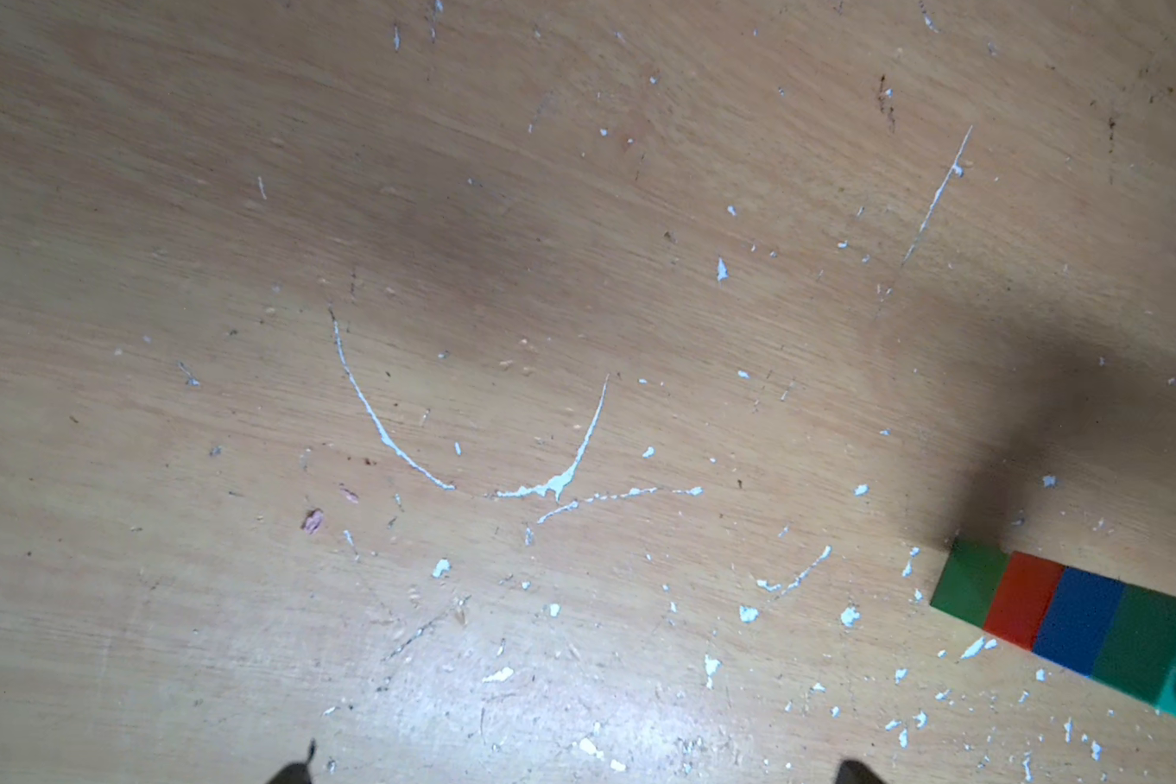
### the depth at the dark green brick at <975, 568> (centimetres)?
25.4 centimetres

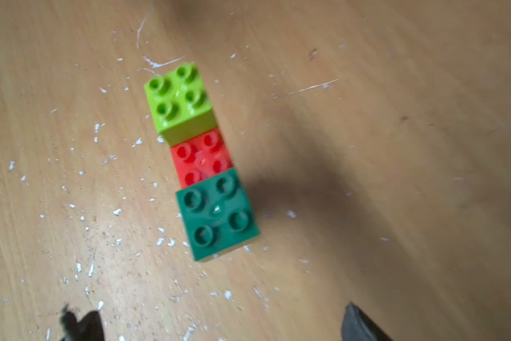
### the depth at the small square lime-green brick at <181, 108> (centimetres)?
15.2 centimetres

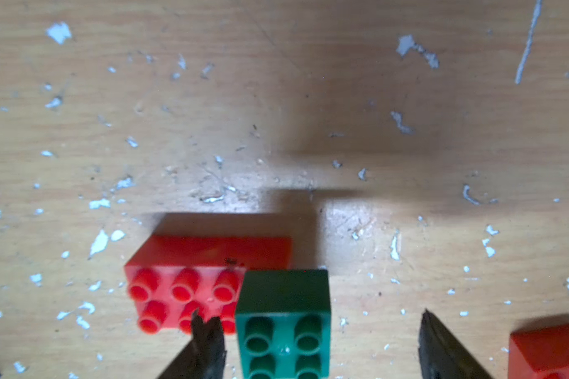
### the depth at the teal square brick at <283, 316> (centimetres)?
7.8 centimetres

